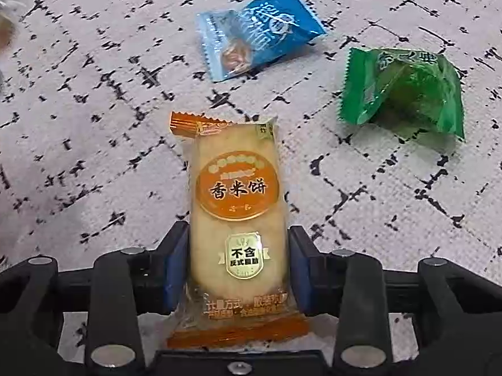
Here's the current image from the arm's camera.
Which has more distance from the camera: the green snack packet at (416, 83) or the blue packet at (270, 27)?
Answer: blue packet
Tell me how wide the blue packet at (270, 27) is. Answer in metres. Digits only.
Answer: 0.034
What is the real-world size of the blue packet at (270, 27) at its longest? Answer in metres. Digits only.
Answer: 0.062
